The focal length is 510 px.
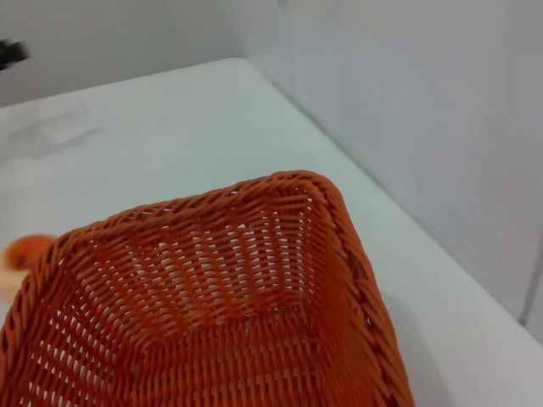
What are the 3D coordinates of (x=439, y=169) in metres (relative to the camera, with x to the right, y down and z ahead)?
(0.122, -0.027, 0.386)

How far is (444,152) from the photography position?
0.375 meters

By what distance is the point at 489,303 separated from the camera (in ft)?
1.211

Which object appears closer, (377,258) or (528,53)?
(528,53)

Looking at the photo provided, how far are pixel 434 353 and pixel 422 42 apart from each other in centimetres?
21.1

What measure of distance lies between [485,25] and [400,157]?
0.494ft

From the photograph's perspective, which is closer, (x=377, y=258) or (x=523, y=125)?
(x=523, y=125)

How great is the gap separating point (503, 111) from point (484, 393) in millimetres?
171

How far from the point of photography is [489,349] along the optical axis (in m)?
0.339

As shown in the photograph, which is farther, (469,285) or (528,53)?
(469,285)

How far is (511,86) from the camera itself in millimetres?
295

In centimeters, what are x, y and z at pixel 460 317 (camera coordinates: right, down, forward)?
(12.7, 7.9, 36.0)

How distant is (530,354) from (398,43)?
236 mm

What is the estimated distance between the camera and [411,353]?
34.2 centimetres

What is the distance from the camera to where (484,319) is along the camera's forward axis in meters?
0.358

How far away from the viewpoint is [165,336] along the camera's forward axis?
355mm

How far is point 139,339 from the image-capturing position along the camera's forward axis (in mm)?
348
